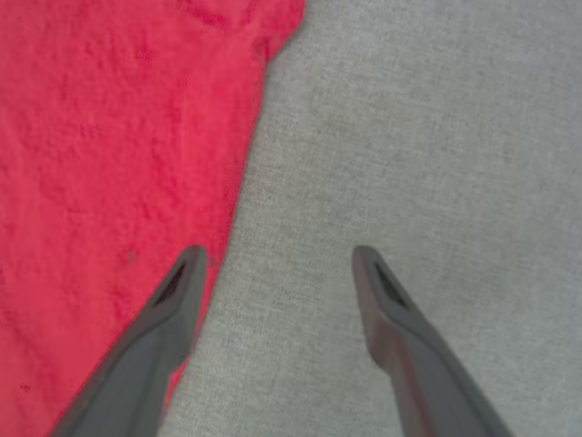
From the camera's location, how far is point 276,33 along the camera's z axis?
180 mm

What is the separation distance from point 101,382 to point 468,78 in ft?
0.680

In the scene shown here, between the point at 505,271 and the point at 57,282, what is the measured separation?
0.227 metres

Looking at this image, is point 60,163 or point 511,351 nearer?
point 60,163

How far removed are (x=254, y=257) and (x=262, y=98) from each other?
0.077m

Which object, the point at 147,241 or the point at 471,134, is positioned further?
the point at 471,134

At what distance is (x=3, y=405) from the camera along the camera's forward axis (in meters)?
0.170

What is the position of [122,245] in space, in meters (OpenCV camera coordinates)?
(-0.081, 0.013, 0.172)

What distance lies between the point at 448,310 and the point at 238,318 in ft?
0.359

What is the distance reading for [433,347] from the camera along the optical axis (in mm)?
75

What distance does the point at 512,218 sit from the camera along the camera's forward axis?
7.80 inches

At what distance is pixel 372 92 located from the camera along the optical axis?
187 mm

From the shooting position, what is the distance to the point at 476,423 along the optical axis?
61 mm

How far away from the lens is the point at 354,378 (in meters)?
0.190

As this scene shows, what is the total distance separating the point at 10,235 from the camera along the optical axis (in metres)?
0.166

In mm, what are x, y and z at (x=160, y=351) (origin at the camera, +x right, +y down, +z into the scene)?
(-28, 28, 76)

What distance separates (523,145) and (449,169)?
0.044 meters

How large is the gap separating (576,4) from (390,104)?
0.125m

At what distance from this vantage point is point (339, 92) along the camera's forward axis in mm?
185

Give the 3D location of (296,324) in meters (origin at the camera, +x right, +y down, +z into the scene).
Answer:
(0.003, 0.053, 0.184)
